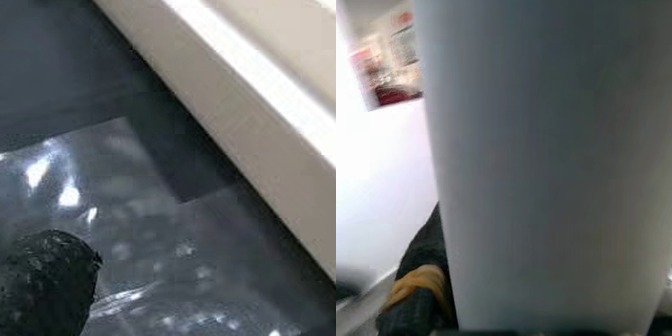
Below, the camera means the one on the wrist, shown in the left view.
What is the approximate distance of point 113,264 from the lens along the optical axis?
0.458ft

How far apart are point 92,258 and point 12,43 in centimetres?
13.7

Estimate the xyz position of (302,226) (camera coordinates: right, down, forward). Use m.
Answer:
(0.032, 0.014, 0.125)

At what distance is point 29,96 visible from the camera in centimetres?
19.2

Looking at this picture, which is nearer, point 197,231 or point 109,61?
point 197,231

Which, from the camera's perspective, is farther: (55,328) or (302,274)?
(302,274)

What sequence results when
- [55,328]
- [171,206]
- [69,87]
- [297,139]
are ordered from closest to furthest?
[55,328] → [297,139] → [171,206] → [69,87]

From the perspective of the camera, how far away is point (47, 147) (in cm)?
17.3

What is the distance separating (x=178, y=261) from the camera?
0.463 ft

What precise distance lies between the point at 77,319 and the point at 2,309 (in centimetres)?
2.4

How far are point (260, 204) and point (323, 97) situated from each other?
4.2 cm

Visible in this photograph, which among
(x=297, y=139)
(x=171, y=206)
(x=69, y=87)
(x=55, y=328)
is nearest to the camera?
(x=55, y=328)

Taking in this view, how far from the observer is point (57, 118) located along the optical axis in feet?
0.604

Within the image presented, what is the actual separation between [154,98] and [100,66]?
3.0 cm

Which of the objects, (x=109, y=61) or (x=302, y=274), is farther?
(x=109, y=61)

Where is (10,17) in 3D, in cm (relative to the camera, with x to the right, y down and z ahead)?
(-6.4, -6.1, 23.1)

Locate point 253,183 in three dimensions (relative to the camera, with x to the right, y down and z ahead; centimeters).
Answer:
(2.2, 0.4, 13.9)

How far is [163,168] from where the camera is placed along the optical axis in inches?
6.63

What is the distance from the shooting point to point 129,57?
21.0cm

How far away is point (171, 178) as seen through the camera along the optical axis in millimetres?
166

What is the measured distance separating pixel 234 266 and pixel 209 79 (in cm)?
5.2

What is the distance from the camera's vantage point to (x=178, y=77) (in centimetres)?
16.4
